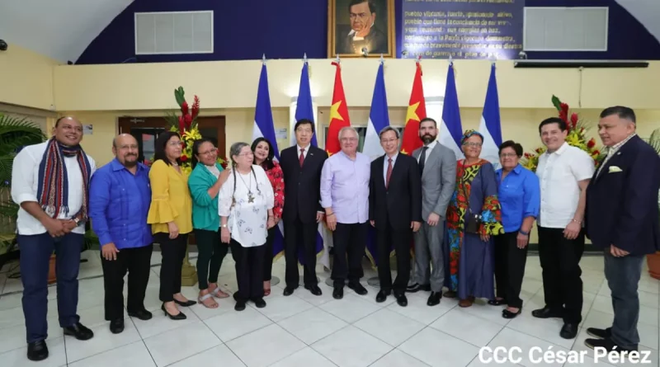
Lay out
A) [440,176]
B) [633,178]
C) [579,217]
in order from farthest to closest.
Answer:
[440,176] > [579,217] > [633,178]

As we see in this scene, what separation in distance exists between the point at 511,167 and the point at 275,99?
9.54 feet

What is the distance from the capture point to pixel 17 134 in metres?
3.35

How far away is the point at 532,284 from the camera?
3.32m

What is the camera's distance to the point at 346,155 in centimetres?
277

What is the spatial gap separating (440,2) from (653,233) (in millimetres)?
3624

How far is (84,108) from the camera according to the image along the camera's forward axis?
4254mm

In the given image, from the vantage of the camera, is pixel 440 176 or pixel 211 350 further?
pixel 440 176

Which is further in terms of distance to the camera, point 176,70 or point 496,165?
point 176,70

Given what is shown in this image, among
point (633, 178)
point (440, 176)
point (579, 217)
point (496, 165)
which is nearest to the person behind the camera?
point (633, 178)

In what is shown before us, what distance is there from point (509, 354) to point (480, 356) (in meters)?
0.21

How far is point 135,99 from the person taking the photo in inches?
165

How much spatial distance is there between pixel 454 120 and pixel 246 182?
246 centimetres

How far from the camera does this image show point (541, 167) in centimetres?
243

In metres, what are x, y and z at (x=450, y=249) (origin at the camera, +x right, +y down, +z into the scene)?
(1.05, 0.58, 2.70)

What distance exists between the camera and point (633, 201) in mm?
1814

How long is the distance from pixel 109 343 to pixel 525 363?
2762 mm

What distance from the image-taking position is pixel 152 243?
2.39 m

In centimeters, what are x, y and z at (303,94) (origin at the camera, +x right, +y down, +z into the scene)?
(-31, -104, 362)

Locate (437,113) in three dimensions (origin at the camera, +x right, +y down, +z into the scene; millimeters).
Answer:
(1376, -896, 3961)

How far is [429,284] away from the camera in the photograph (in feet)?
9.89

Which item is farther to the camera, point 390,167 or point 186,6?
point 186,6

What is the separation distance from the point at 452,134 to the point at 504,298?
5.68ft
